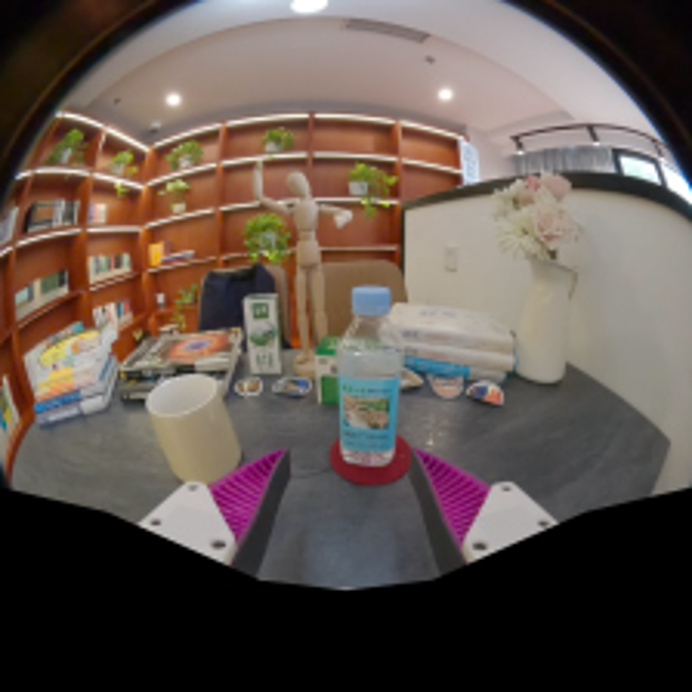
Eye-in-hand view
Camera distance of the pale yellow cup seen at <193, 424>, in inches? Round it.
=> 8
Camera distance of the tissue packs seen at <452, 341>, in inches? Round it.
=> 16
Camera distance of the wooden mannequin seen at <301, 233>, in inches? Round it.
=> 15
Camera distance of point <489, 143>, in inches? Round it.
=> 73
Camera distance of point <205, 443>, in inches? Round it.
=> 8
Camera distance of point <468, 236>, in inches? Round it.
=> 30
